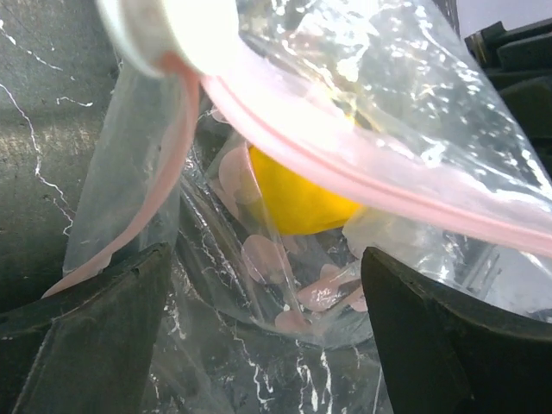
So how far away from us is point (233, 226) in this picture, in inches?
7.6 inches.

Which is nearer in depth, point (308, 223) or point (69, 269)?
Point (69, 269).

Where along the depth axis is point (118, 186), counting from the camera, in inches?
5.9 inches.

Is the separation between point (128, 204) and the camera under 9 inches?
Yes.

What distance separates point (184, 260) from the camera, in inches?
6.8 inches.

